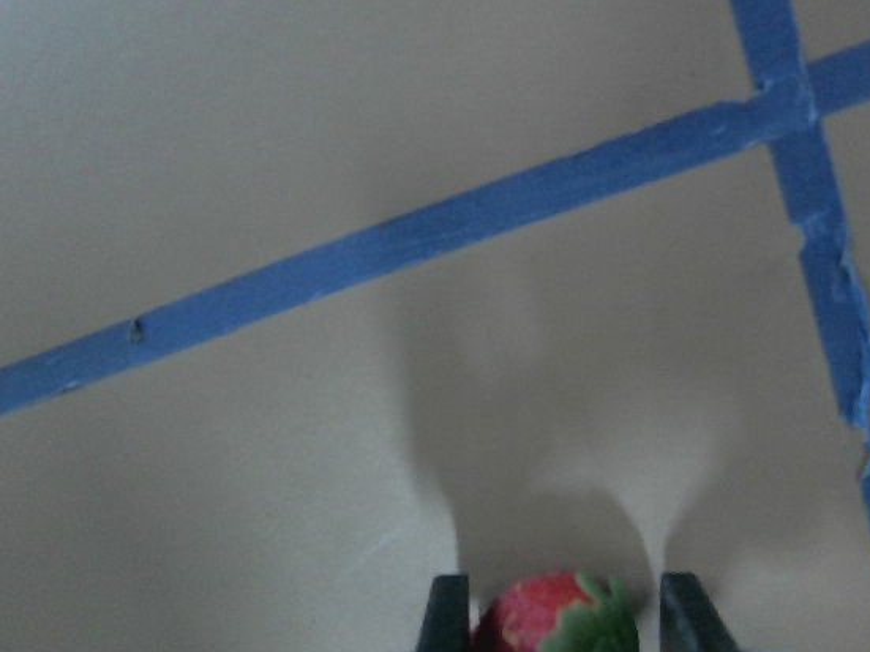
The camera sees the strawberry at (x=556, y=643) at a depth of 13 centimetres.
